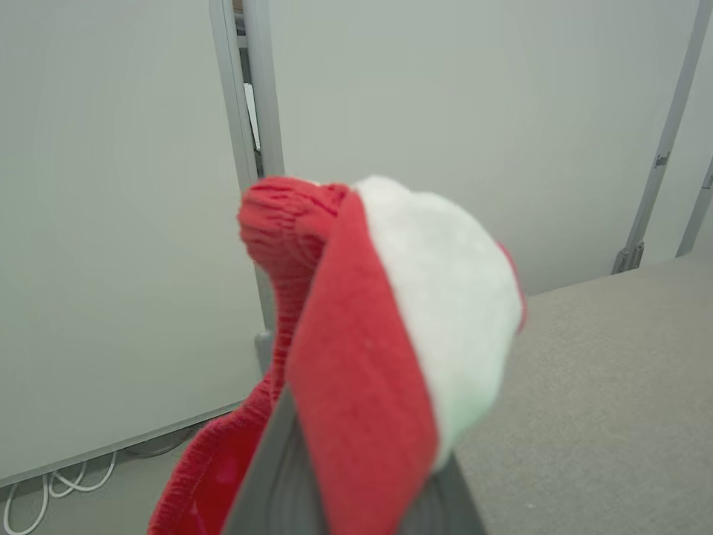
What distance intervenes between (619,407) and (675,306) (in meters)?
0.28

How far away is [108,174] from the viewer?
508mm

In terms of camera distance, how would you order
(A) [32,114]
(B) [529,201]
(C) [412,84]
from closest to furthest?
(A) [32,114] → (C) [412,84] → (B) [529,201]

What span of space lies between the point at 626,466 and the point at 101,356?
745 millimetres

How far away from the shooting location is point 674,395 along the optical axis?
38.7cm

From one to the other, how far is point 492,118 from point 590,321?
0.43 metres

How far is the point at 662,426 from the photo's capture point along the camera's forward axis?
354 mm

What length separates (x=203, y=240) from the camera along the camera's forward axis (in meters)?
0.60

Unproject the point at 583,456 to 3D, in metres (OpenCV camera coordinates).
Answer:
(0.213, 0.178, 0.335)

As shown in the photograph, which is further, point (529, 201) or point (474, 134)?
point (529, 201)

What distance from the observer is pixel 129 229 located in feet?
1.80

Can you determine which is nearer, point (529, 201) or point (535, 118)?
point (535, 118)

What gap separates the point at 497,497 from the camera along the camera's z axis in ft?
1.01

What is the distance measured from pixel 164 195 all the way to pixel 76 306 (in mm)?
228

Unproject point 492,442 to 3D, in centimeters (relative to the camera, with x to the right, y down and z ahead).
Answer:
(13.4, 17.3, 35.6)

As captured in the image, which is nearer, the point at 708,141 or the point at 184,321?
the point at 184,321

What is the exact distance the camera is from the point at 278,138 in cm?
58.1

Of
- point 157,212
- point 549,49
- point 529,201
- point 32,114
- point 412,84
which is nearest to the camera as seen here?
point 32,114

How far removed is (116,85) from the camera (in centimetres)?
46.8

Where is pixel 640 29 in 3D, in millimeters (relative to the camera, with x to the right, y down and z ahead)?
(624, -524, 756)

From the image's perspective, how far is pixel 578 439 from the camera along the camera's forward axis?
35.1 cm

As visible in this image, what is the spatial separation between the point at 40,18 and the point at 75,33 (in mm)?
37

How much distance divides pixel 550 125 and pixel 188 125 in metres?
0.72
